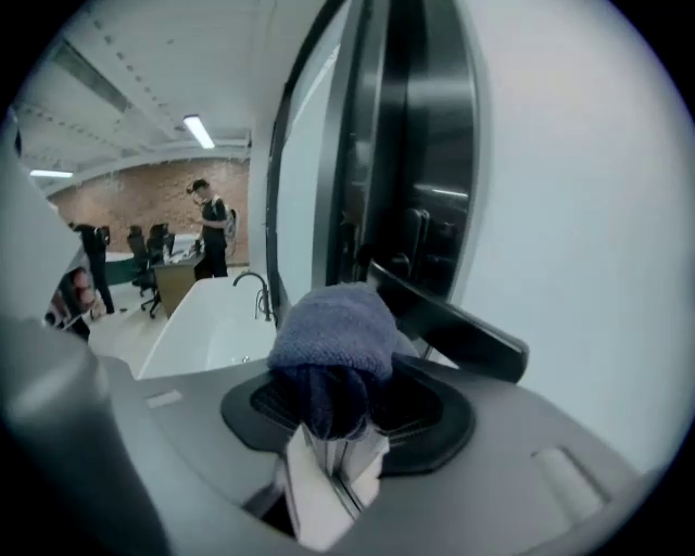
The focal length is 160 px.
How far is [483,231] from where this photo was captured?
0.312 ft

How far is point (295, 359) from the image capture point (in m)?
0.072

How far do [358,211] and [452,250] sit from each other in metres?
0.091

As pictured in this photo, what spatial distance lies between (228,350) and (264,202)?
1.949 m

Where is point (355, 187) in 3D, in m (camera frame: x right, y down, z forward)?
(0.008, -0.087, 0.155)

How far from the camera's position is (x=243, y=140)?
231.4cm

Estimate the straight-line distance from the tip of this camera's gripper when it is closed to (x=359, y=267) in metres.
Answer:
0.078

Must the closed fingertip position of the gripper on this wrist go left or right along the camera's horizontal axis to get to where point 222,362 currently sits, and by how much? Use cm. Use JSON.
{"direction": "left", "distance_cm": 96.1}

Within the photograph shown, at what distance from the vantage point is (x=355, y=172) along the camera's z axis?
151 mm

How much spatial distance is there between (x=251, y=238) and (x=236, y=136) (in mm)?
2146

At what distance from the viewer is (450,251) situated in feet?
0.369

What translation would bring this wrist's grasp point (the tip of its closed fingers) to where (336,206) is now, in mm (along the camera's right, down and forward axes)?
(-6, -126, 67)

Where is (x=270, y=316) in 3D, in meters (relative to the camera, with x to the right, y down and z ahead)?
(-0.498, 0.284, 0.990)

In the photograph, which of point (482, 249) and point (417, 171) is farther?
point (417, 171)

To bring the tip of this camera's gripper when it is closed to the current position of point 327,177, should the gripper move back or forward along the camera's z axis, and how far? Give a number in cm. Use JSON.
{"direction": "forward", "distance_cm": 7.0}

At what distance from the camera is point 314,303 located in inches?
3.60

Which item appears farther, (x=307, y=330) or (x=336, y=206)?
(x=336, y=206)

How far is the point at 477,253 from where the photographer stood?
10.2 cm

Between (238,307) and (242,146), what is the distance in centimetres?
317.0

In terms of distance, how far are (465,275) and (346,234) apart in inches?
4.71

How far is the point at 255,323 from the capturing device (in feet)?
4.449

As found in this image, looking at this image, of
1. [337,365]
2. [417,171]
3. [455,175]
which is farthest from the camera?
[417,171]

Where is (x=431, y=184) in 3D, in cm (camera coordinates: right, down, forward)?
(6.8, -7.1, 11.4)

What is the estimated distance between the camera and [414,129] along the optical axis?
0.112 m

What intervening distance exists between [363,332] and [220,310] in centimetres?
184.6

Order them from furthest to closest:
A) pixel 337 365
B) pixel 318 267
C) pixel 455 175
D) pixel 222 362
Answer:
1. pixel 222 362
2. pixel 318 267
3. pixel 455 175
4. pixel 337 365

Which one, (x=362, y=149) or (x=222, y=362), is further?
(x=222, y=362)
